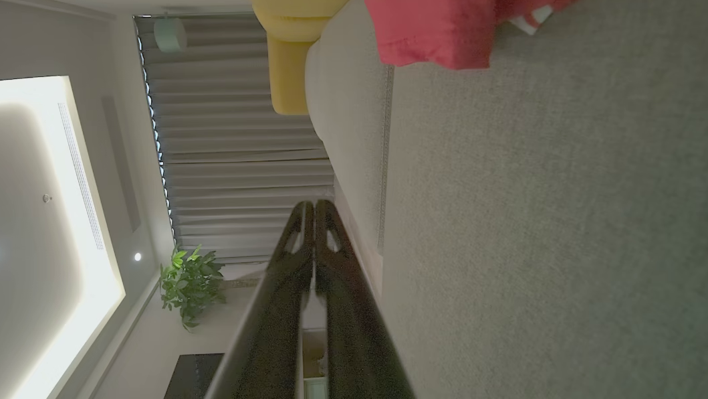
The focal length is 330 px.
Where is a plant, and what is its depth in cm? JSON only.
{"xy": [190, 279], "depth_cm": 330.6}
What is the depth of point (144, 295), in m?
3.786
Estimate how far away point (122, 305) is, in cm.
344.7
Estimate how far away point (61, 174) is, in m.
2.785
